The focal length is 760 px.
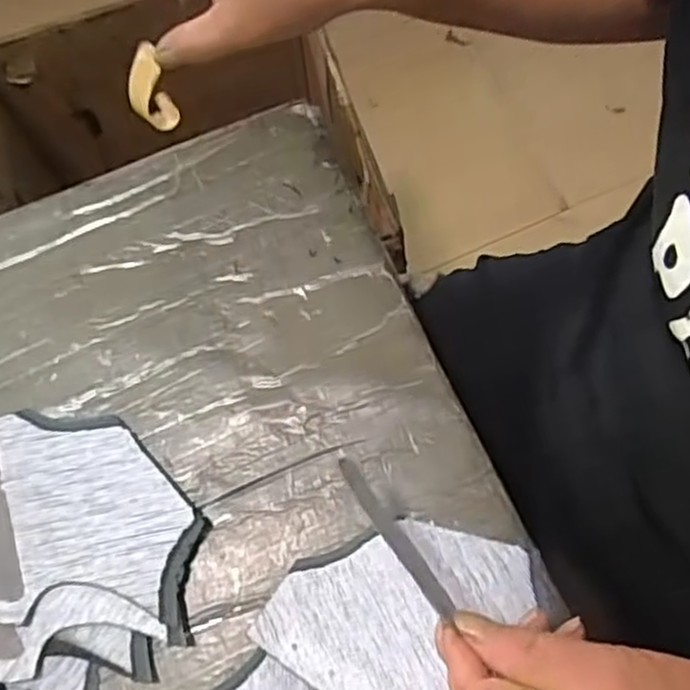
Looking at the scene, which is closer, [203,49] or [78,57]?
[203,49]

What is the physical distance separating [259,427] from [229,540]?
0.193 ft

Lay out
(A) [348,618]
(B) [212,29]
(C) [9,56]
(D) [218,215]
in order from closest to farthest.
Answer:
(A) [348,618]
(B) [212,29]
(D) [218,215]
(C) [9,56]

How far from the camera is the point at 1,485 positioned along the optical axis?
382 millimetres

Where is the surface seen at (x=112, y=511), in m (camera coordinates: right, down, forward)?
(-0.115, 0.083, 0.375)

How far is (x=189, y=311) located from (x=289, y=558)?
0.143 m

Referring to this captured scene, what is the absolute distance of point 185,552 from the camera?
36.5 cm

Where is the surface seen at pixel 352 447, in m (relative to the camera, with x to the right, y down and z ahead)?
(0.004, 0.053, 0.386)

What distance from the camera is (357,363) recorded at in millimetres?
399

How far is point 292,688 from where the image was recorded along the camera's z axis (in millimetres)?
342

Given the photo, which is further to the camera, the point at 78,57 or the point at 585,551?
the point at 78,57

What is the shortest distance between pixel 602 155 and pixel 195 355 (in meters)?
1.155

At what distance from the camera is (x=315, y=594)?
355 mm

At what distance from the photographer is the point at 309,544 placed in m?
0.371

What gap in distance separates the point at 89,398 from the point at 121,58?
0.454 m

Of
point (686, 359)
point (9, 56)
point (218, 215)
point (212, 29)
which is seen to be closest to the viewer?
point (686, 359)

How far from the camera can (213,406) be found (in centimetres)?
39.6

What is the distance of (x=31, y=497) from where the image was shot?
1.246 ft

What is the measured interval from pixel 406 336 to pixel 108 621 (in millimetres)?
204

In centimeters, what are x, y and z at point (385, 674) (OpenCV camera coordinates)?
(1.8, 15.0, 34.0)

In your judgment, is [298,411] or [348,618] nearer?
[348,618]

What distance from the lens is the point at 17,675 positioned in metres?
0.351

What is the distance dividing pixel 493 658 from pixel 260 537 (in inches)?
5.42
